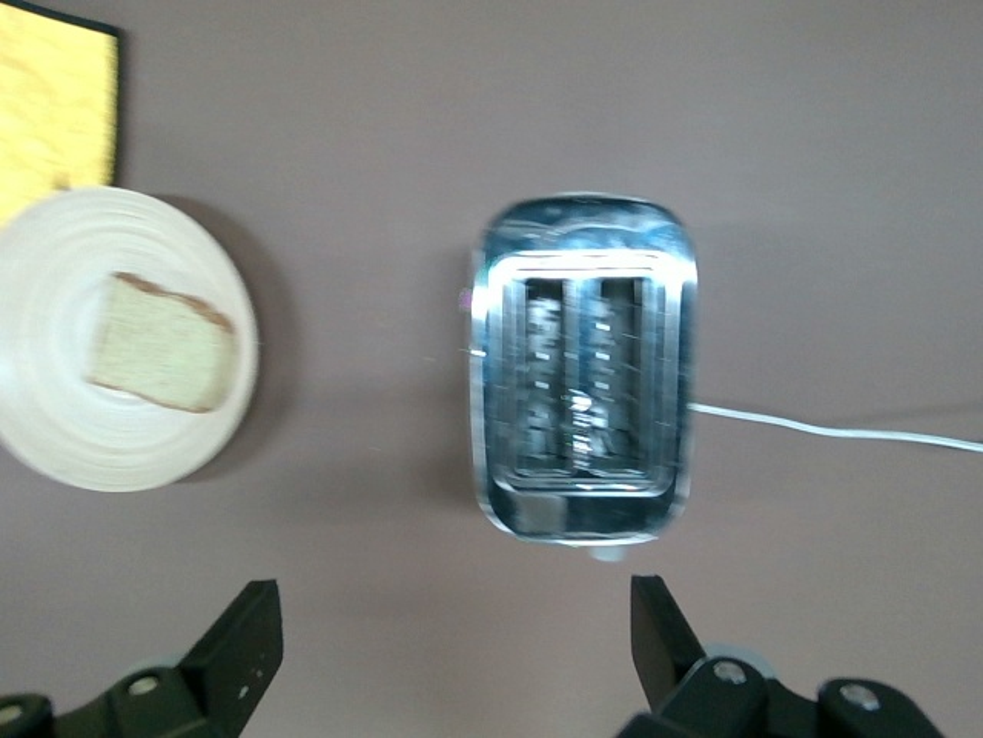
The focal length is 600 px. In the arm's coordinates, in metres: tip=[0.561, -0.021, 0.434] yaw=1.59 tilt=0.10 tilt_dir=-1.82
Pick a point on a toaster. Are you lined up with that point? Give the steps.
Toaster: at (584, 386)
Spot straight below the gripper: (511, 422)
Gap right in the picture ≈ 0.051 m
Gap up in the picture ≈ 0.026 m
Picture right, in the arm's axes = (cos(yaw), sin(yaw)) = (cos(1.59), sin(1.59)) = (-0.019, 1.000)
Picture up, in the arm's axes = (-sin(yaw), cos(yaw)) = (-1.000, -0.019)
Move = gap right * picture right + gap up * picture up = 0.051 * (-0.019, 1.000) + 0.026 * (-1.000, -0.019) = (-0.027, 0.051) m
Goal = tip + move = (0.561, -0.021) + (-0.027, 0.051) = (0.534, 0.030) m
Distance to move = sqrt((-0.027)^2 + 0.051^2) = 0.058 m
Lined up (within 0.02 m)? 0.058 >= 0.02, so no
